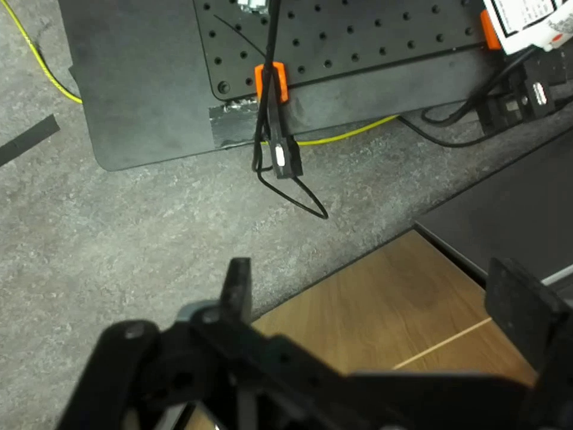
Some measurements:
Operator: What depth would a depth sensor at the camera report for the spot at pixel (216, 43)?
Robot: 0.434 metres
Operator: Please compare the spot at pixel (390, 198) and the spot at pixel (209, 134) and say which is nearer to the camera.
Robot: the spot at pixel (209, 134)
Operator: Estimate, in the real 3D scene, the distance from the spot at pixel (390, 198) to the spot at pixel (425, 100).
Robot: 0.824 metres
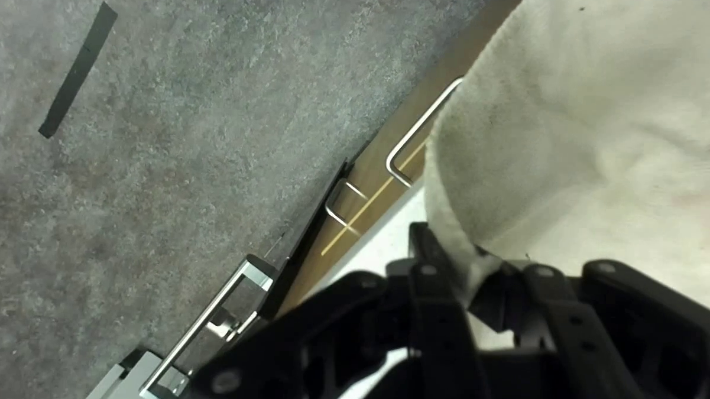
Operator: What depth would a depth sensor at the camera report for the spot at pixel (58, 106)?
Robot: 1.424 metres
Operator: Please compare the spot at pixel (402, 109) and the spot at pixel (300, 133) and say which is nearer to the camera.
Robot: the spot at pixel (402, 109)
Operator: Estimate, in the real 3D scene, the distance from the spot at pixel (450, 251) to the spot at pixel (300, 133).
Robot: 1.169 metres
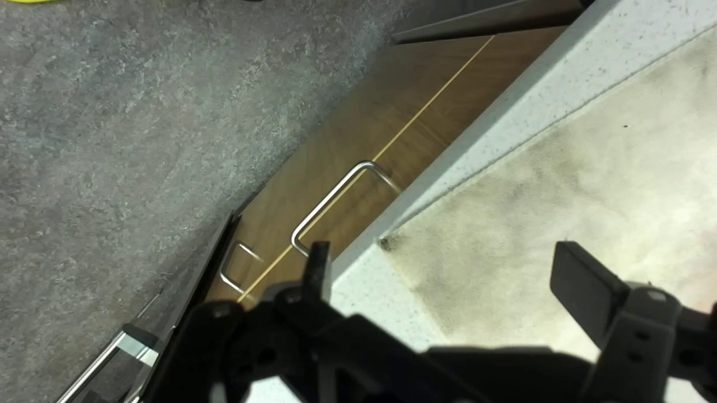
Operator: What depth would a depth sensor at the camera report for the spot at pixel (362, 137)?
Robot: 0.565 metres
Operator: Please compare the spot at pixel (305, 134) and the spot at pixel (591, 155) and say which is nearer to the camera.
Robot: the spot at pixel (591, 155)
Operator: Estimate, in the real 3D scene, the distance from the spot at pixel (591, 155) to the spot at pixel (371, 237).
Robot: 0.147 metres
